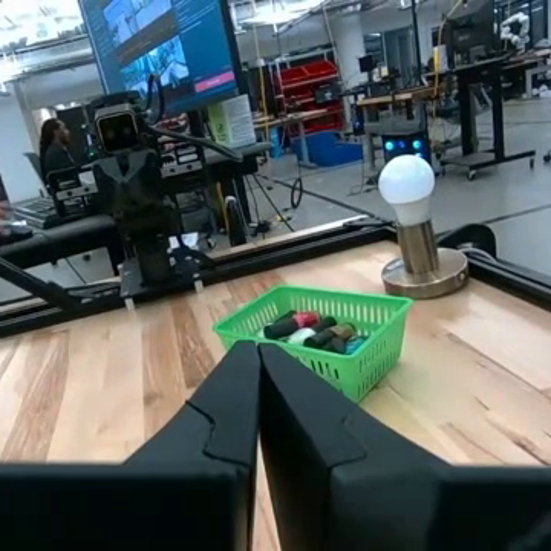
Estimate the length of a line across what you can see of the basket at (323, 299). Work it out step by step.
Physical span ≈ 15.6 cm
Edge pixels: (258, 298), (398, 357)
Apparent span = √((398 - 258)² + (357 - 298)²) = 152 px
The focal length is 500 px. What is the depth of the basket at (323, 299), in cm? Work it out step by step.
Depth = focal length · physical span / apparent span = 500 · 15.6 / 152 = 51.3 cm
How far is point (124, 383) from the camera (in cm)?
52.4
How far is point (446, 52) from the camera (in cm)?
368.3
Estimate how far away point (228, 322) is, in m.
0.49
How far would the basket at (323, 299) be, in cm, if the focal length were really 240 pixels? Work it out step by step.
Depth = focal length · physical span / apparent span = 240 · 15.6 / 152 = 24.6 cm
